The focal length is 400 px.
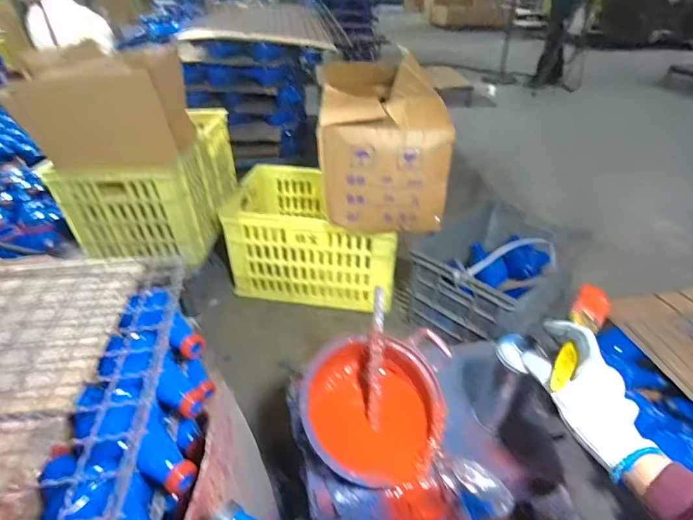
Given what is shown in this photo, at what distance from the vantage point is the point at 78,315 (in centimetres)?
50.9

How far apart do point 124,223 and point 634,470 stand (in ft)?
3.925

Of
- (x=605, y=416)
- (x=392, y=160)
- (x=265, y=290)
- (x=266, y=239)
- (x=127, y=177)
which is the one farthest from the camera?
(x=265, y=290)

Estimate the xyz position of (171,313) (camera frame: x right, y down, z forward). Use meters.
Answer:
(-0.220, 0.067, 0.497)

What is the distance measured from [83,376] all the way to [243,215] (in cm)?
73.9

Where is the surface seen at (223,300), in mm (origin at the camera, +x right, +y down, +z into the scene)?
(-393, 130, 1264)

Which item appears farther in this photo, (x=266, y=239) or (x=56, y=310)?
(x=266, y=239)

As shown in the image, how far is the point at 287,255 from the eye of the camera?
1.181 meters

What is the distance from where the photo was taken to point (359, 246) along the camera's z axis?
44.32 inches

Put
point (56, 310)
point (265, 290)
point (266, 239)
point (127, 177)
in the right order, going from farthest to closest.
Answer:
1. point (265, 290)
2. point (266, 239)
3. point (127, 177)
4. point (56, 310)

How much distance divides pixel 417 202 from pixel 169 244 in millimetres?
706

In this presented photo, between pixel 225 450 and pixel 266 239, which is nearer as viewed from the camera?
pixel 225 450

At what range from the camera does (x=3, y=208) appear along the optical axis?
135.0 cm

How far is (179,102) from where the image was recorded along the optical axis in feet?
3.474

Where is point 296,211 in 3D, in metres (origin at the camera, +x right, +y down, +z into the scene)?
(-0.187, -0.180, 1.472)

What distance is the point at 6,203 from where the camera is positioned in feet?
4.576

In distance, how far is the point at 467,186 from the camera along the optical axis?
7.477ft

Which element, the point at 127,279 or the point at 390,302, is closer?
the point at 127,279

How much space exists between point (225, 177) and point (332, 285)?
22.75 inches

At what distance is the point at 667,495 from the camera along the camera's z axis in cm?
35.5

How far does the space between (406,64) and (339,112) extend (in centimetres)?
26.2

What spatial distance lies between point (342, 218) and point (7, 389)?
72.0 centimetres

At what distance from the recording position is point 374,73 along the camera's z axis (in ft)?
4.428
